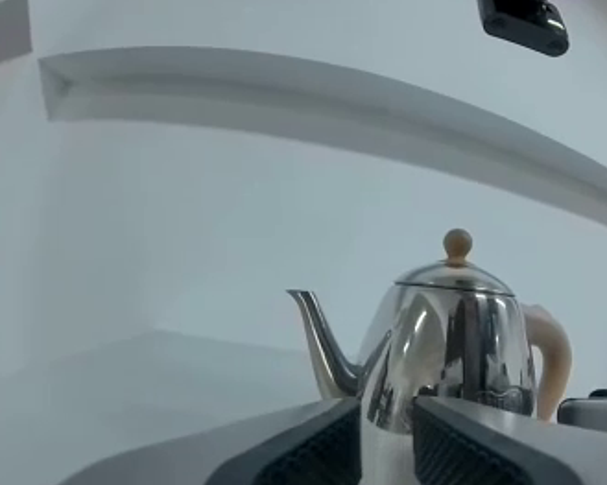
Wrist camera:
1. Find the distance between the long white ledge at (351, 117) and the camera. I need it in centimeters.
80.5 centimeters
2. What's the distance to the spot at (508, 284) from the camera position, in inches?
29.2 inches
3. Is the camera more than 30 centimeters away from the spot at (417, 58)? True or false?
true
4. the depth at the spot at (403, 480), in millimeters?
118 millimeters
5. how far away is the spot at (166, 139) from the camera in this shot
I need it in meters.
0.809 meters
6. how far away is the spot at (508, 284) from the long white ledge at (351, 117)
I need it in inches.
29.4 inches
